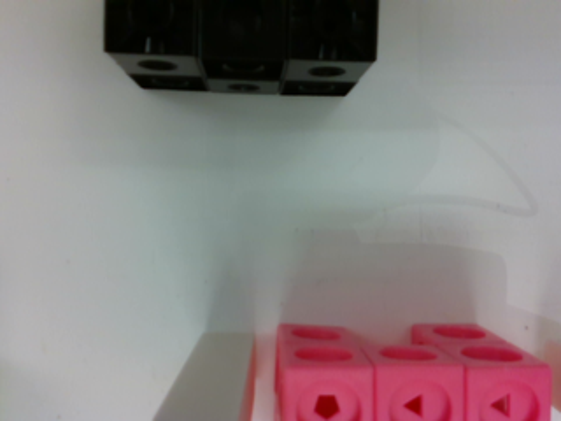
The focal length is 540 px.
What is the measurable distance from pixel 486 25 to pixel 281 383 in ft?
0.369

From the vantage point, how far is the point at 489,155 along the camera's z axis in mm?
155

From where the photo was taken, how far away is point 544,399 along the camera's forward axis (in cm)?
11.9

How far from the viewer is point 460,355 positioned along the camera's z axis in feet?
0.417

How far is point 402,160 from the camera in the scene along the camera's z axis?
0.153 meters

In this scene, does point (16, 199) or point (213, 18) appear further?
point (16, 199)

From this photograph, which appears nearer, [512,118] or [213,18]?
[213,18]

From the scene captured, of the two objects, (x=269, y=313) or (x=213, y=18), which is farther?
(x=269, y=313)

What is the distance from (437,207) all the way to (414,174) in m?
0.012

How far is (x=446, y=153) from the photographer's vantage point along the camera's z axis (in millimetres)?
154

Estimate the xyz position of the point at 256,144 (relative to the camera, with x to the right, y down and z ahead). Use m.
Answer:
(-0.007, -0.018, 0.151)

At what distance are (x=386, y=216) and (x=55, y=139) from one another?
9.4 centimetres

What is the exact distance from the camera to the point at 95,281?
0.491 ft

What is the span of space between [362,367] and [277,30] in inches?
2.94

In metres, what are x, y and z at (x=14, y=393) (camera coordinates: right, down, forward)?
(-0.074, 0.051, 0.149)

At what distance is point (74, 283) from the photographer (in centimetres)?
14.9

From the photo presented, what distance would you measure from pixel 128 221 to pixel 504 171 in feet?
0.351

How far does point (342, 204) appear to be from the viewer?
0.501 feet

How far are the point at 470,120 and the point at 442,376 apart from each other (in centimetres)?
7.4

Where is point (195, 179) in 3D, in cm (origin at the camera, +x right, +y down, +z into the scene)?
(-2.4, -0.8, 15.0)

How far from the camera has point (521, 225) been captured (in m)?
0.156
